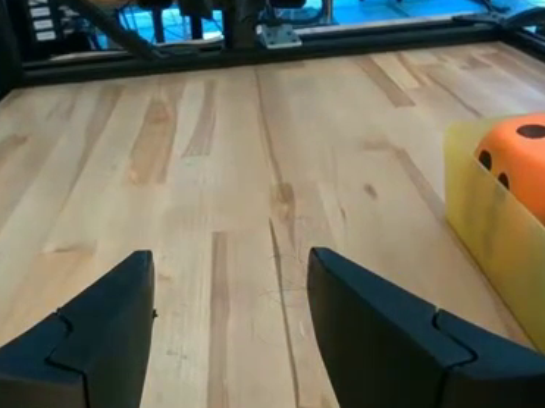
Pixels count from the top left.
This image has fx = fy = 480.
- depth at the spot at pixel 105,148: 0.492 m
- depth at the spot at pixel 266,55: 0.707 m
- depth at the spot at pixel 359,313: 0.084 m
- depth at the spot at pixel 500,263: 0.291 m
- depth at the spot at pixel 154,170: 0.445 m
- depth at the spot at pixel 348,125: 0.514 m
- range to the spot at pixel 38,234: 0.363 m
